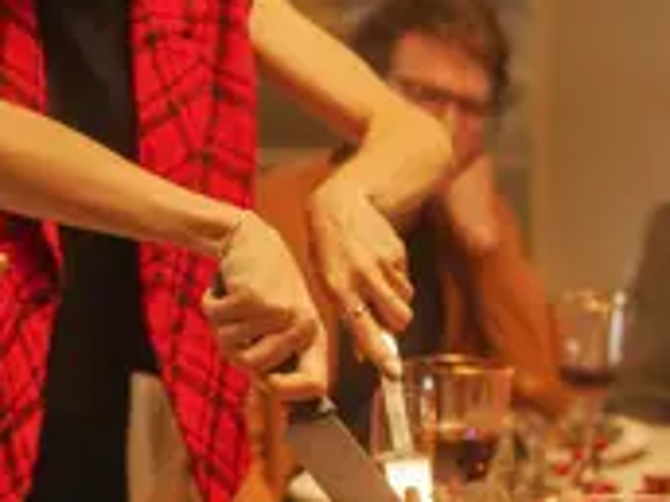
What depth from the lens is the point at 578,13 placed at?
16.6 feet

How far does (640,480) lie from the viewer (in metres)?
2.47

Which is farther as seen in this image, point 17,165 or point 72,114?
point 72,114

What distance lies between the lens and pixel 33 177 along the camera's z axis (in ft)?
5.87

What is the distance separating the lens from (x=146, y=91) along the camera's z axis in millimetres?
2177

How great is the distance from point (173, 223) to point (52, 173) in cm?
11

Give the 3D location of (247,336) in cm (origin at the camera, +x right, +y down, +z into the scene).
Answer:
(-7, 7, 167)

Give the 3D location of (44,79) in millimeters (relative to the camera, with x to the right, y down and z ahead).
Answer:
(-296, -174, 2132)

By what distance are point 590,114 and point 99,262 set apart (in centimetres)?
301

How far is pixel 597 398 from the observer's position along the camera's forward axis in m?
2.49

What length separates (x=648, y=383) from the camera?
3.61 m

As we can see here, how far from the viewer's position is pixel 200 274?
2208mm

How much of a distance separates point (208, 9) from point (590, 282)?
298 cm

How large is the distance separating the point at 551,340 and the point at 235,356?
168 centimetres

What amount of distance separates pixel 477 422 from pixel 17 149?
20.1 inches

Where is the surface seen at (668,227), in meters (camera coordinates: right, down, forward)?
(0.60, -0.04, 3.76)

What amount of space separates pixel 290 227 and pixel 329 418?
159 centimetres

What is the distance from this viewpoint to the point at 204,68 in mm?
2228

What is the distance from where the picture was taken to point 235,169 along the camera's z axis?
228cm
